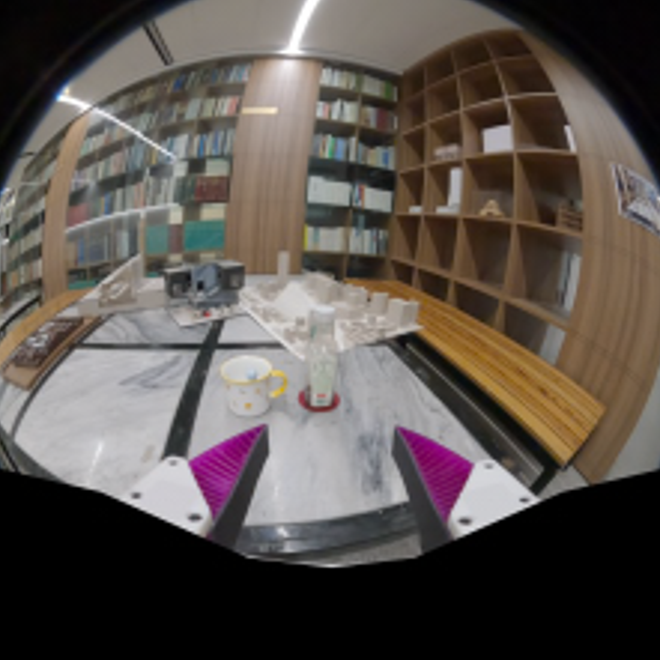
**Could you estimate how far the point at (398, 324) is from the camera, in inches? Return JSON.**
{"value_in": 40.1}

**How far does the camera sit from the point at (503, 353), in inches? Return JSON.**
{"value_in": 40.9}

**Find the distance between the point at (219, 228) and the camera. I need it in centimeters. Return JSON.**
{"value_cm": 219.8}

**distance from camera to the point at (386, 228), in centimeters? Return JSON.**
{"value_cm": 277.5}

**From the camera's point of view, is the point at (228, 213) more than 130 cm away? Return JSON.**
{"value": true}

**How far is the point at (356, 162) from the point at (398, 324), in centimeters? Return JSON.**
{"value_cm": 210.0}

